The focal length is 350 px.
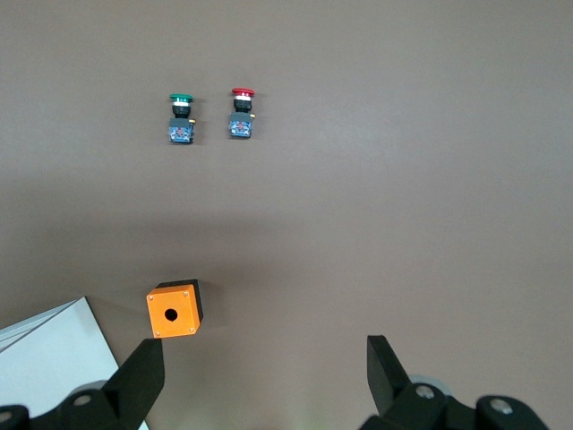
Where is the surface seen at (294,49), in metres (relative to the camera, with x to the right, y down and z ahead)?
(0.009, -0.281, 0.581)

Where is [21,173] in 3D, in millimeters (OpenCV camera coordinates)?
(-468, -75, 602)

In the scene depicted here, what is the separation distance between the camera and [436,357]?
26.20 inches

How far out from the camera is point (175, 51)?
1.896ft

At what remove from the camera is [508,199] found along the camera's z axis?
62.3cm

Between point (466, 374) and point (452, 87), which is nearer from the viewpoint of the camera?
point (452, 87)

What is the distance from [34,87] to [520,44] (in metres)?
0.830

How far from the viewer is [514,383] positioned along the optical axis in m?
0.676

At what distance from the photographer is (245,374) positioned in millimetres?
664

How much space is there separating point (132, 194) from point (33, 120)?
20.7 centimetres

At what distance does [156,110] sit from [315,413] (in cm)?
64.1

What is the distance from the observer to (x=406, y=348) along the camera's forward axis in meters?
0.662

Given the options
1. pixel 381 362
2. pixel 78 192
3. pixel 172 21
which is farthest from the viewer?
pixel 78 192

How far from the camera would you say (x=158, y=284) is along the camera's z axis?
2.082 feet

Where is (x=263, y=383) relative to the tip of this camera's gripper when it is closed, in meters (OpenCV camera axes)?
(-0.037, 0.264, 0.503)

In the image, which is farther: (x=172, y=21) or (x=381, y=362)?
(x=172, y=21)

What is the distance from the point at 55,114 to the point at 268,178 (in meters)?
0.380

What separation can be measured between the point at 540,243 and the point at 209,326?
63.5cm

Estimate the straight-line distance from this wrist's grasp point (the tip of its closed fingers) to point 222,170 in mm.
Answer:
477

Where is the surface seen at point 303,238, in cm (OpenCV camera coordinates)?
(2.8, 4.0, 62.8)

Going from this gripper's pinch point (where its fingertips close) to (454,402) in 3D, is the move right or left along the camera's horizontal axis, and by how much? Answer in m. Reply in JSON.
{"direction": "right", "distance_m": 0.064}

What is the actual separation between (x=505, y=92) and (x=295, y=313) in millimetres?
539

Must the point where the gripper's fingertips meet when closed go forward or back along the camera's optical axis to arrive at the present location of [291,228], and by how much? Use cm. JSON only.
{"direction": "forward", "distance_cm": 46.1}

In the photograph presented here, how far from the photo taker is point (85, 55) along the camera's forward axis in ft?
1.890

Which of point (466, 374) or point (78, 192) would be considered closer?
point (78, 192)

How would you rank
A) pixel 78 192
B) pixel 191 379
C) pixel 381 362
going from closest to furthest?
pixel 381 362, pixel 78 192, pixel 191 379

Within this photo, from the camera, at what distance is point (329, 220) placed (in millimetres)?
624
